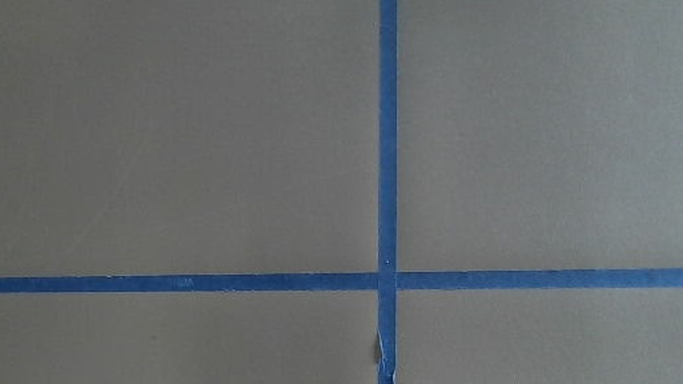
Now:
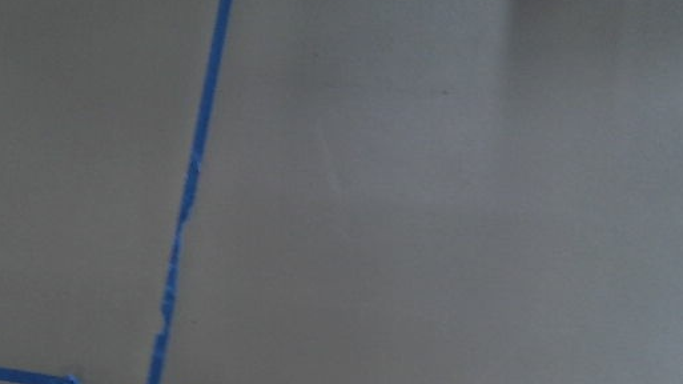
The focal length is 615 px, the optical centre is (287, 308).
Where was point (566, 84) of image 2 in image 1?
out of view
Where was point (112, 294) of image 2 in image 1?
out of view
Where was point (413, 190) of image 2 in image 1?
[18, 26]
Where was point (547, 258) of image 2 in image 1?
[153, 73]
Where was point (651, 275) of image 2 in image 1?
[257, 73]
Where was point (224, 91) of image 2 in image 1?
out of view
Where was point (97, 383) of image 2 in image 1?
out of view
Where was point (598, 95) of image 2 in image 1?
out of view
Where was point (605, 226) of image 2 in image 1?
[207, 28]
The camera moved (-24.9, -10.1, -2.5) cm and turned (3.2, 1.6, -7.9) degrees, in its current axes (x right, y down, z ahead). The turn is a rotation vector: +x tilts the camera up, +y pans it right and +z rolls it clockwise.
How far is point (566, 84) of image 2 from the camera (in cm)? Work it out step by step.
Same point in image 1: out of view, so can't triangulate
Depth by eye ~ 42.7 cm
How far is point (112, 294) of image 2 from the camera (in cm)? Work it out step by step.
Same point in image 1: out of view, so can't triangulate
Depth by eye ~ 45.1 cm
